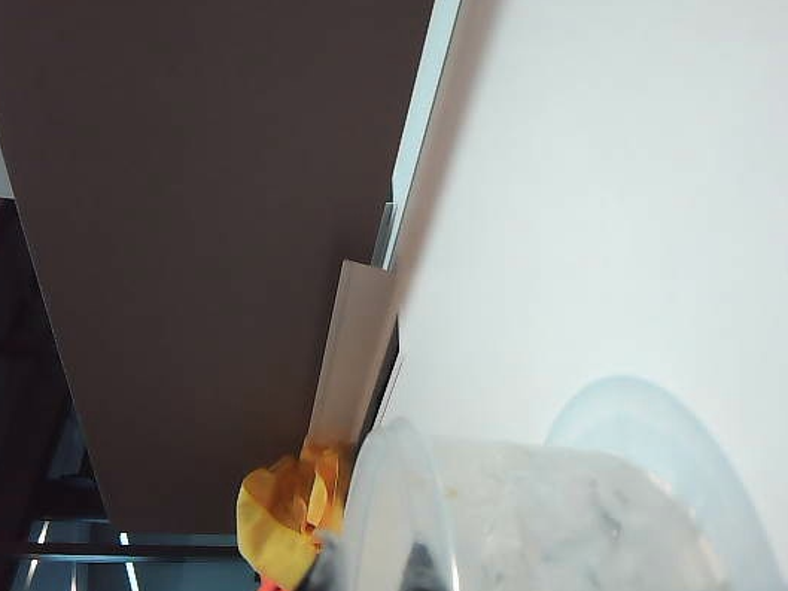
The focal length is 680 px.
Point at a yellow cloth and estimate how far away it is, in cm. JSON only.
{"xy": [292, 499], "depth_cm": 92.7}
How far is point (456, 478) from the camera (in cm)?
16.6
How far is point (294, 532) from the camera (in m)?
0.875
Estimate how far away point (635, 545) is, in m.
0.162
